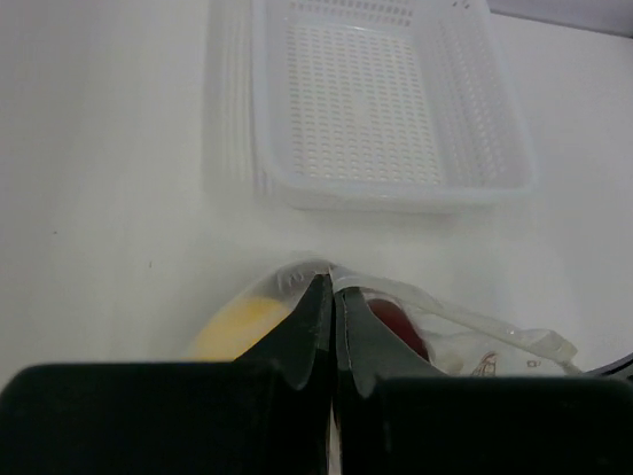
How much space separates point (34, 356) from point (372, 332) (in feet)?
1.163

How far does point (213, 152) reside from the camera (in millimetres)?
465

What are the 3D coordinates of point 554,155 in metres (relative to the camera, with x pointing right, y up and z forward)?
(0.311, 0.107, 0.570)

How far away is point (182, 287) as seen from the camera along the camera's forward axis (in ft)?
1.314

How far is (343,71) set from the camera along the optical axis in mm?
545

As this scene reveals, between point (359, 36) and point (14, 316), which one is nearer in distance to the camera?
point (14, 316)

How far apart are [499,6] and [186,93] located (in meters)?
0.516

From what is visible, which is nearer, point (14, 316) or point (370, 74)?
point (14, 316)

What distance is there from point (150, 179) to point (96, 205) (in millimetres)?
54

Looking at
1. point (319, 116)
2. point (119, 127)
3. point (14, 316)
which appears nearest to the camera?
point (14, 316)

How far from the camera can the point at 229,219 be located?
1.433ft

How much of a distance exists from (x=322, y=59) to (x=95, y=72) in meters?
0.256

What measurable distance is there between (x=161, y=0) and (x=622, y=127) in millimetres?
649

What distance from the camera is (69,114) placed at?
0.449m

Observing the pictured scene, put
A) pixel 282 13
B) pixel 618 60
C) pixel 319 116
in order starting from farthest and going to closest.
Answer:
pixel 618 60, pixel 282 13, pixel 319 116

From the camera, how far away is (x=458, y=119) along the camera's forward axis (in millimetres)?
517

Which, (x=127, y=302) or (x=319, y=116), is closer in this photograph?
(x=127, y=302)

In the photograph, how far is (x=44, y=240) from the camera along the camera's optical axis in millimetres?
392

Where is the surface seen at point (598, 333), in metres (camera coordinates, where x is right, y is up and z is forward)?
(0.302, -0.103, 0.468)

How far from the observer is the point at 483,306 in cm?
45.4

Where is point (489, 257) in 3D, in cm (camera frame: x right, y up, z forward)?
(18.8, -2.2, 48.1)

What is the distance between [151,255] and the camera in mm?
407

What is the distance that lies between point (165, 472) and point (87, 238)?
418mm
